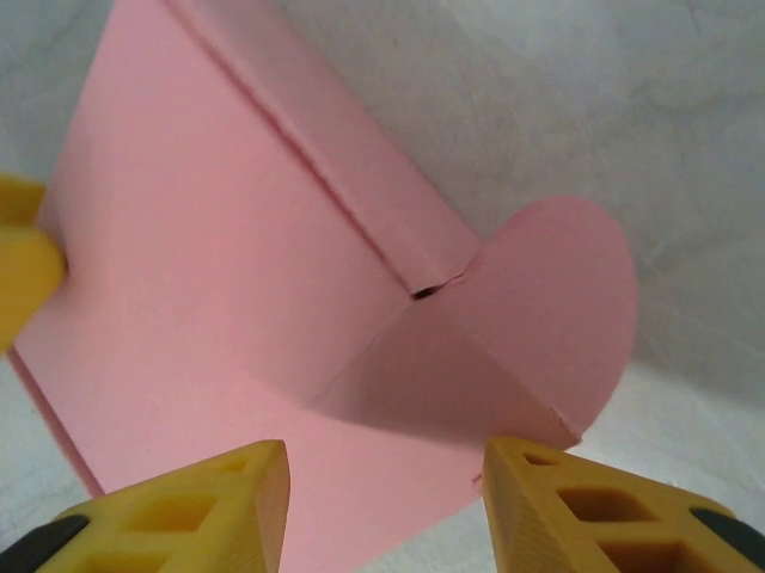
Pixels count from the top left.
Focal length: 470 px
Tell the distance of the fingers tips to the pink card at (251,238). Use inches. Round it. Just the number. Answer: 2
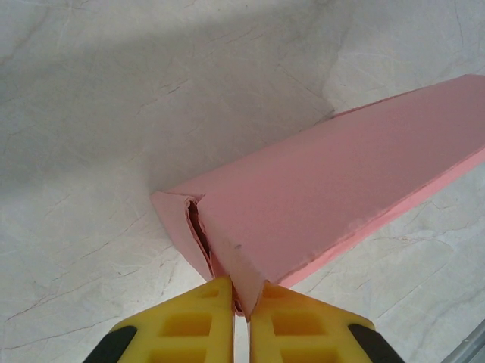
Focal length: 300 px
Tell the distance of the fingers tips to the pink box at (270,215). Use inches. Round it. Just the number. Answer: 1
